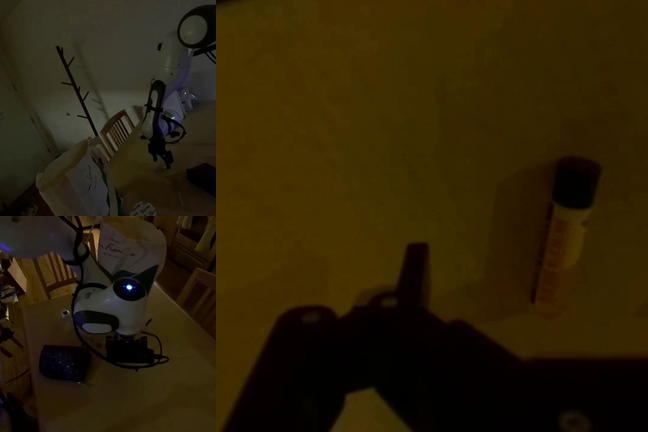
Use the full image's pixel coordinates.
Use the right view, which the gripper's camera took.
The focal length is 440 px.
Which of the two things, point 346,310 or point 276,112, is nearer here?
point 276,112

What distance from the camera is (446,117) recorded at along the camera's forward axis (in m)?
0.168

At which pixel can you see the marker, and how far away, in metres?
(564, 236), 0.172 metres

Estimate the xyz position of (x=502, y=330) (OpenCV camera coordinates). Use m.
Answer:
(0.034, 0.056, 0.214)

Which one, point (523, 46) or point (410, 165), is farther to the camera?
point (410, 165)

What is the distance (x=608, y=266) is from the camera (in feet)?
0.628

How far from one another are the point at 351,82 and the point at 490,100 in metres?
0.052

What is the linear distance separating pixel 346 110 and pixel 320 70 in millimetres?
17

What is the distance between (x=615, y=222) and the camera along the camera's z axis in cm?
18.2

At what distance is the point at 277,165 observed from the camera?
18.4 centimetres

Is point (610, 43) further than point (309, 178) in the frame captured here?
No

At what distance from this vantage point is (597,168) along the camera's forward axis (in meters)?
0.165

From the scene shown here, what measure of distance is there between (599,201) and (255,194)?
144 millimetres

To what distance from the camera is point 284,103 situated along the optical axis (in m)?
0.172

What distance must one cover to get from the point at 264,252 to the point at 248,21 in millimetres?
96

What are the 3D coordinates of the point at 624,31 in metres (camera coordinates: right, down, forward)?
(0.068, -0.065, 0.150)

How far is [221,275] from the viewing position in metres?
0.213

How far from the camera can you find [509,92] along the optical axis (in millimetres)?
163
